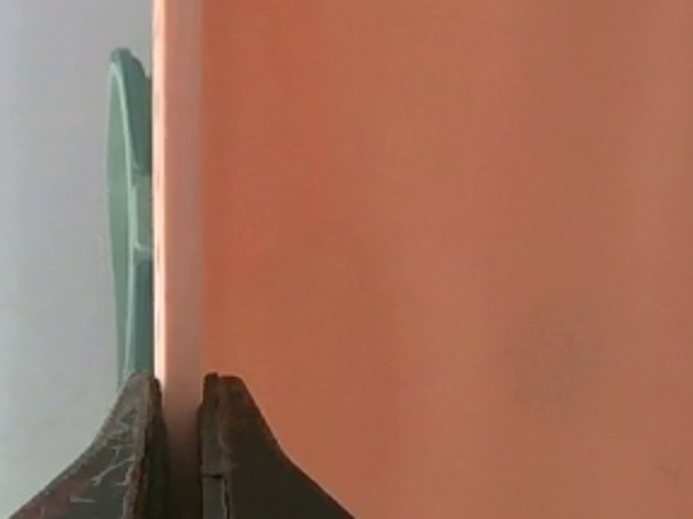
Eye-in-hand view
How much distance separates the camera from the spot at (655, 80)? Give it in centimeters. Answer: 24.0 cm.
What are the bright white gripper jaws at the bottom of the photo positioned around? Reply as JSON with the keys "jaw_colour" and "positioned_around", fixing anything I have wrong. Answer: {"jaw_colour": "dark, not bright white", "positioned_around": "the pale edge of the orange-pink object"}
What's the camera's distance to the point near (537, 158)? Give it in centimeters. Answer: 23.1 cm.
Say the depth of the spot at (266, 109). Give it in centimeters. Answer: 20.9 cm.
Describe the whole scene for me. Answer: A large, smooth orange-pink surface fills most of the view, with a paler edge running up its left side. Two gripper jaws sit on either side of that edge at the bottom. To the left, a green object is partly hidden behind the edge, against a plain pale grey background.
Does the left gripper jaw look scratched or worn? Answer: Yes, the left jaw has visible scratches and worn marks.
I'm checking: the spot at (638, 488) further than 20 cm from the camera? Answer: Yes.
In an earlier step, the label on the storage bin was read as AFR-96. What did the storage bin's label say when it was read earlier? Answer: The storage bin's label was read as AFR-96.
